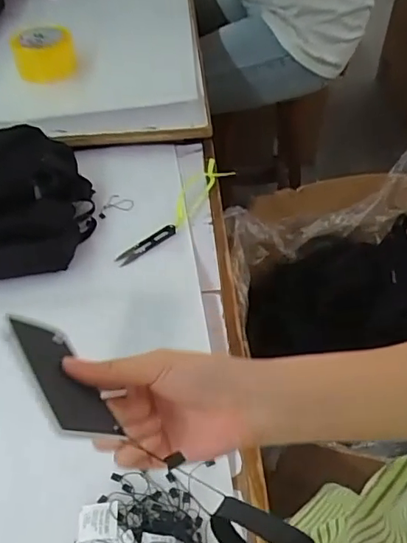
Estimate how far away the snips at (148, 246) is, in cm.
77.0
